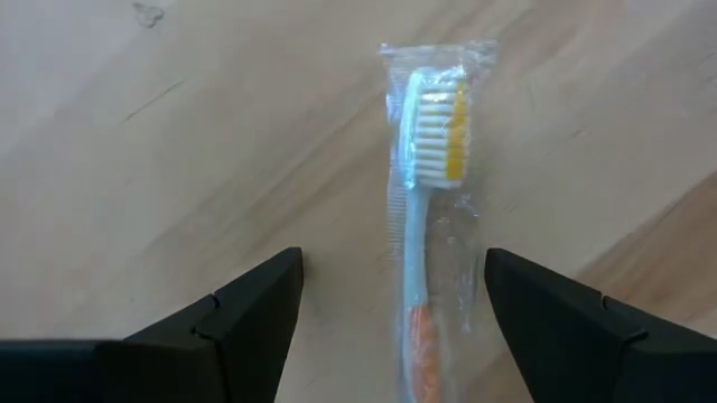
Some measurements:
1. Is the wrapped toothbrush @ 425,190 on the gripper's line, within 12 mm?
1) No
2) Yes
1
